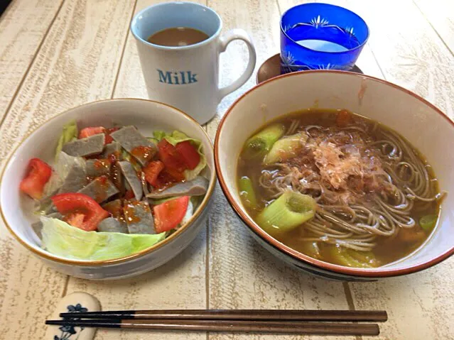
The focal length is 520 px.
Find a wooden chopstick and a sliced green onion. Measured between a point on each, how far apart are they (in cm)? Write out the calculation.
Wooden chopstick: pixel (230, 327), depth ≈ 35.4 cm
Sliced green onion: pixel (287, 212), depth ≈ 37.8 cm
Offset in the image plane ≈ 8.6 cm
Depth offset = 37.8 − 35.4 = 2.4 cm
Straight-line distance = √(offset in the image plane² + depth offset²) = √(8.6² + 2.4²) = 8.9 cm
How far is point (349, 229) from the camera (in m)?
0.393
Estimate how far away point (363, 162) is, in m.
0.427
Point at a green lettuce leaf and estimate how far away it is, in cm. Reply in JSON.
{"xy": [92, 242], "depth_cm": 36.5}
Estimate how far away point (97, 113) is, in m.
0.448
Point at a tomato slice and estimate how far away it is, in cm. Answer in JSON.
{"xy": [79, 208], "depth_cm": 39.0}
